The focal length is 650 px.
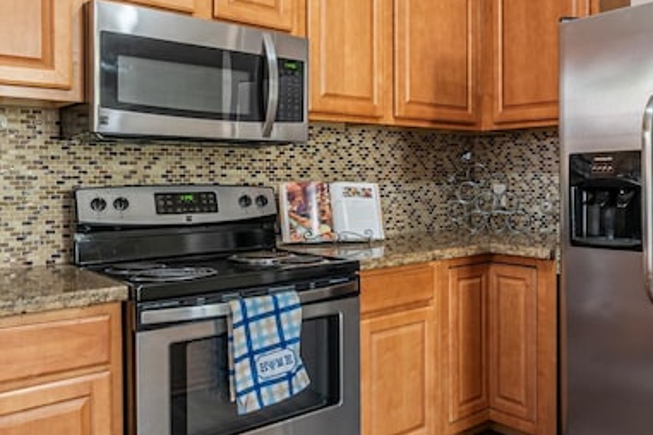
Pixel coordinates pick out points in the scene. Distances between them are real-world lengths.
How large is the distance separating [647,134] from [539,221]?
130 cm

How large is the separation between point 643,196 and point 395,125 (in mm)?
1244

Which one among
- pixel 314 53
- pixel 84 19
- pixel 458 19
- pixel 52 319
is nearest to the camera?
pixel 52 319

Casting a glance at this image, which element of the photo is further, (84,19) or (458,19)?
(458,19)

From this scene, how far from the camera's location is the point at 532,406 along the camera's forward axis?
2.62m

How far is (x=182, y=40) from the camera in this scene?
2134 millimetres

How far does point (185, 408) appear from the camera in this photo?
1895 millimetres

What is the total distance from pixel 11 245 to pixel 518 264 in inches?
72.0

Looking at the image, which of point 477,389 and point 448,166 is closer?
point 477,389

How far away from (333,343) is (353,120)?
3.16 ft

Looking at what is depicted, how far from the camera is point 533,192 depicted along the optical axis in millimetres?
3154

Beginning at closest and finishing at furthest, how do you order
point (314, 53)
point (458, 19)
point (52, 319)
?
point (52, 319), point (314, 53), point (458, 19)

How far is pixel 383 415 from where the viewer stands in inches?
96.0

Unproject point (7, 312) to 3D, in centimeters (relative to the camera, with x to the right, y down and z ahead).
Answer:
(-74, 22, 165)

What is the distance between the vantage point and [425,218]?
3.30 metres

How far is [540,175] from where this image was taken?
312 cm

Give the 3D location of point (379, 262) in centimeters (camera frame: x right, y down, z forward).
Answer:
(20, 16, 234)

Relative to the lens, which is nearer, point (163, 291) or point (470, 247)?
point (163, 291)

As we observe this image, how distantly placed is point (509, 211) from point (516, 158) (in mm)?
278

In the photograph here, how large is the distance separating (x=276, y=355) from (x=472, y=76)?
5.80ft

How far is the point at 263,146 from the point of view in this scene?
2.66 metres

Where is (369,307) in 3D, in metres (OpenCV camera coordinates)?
(0.16, 0.33, 2.37)

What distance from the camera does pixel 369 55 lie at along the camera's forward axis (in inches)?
107
